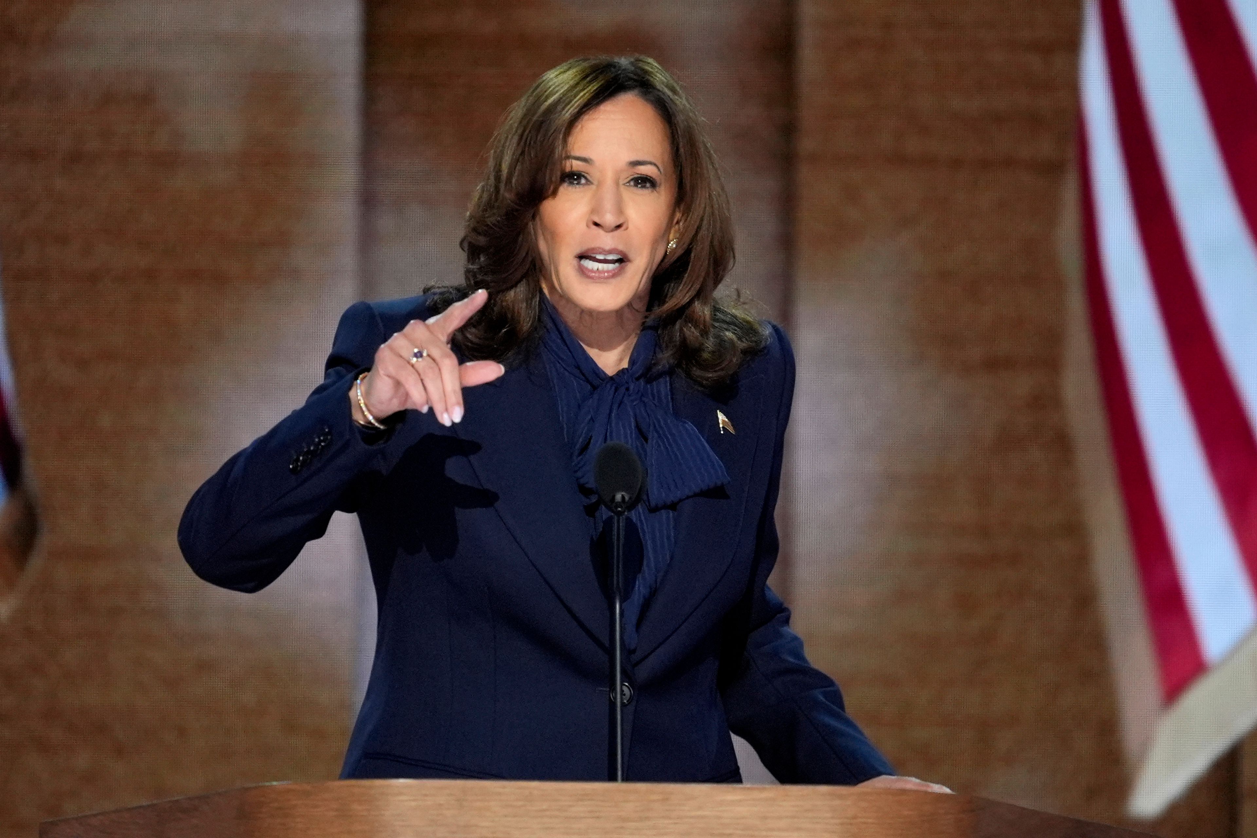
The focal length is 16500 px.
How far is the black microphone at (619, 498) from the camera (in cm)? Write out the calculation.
Edges: (619, 441), (619, 782)
Actual size across the line of sight ≈ 25.0 cm
Apparent size = 782 - 441 = 341 px
Distance from the camera = focal length * actual size / apparent size = 16500 * 25.0 / 341 = 1209.7 cm
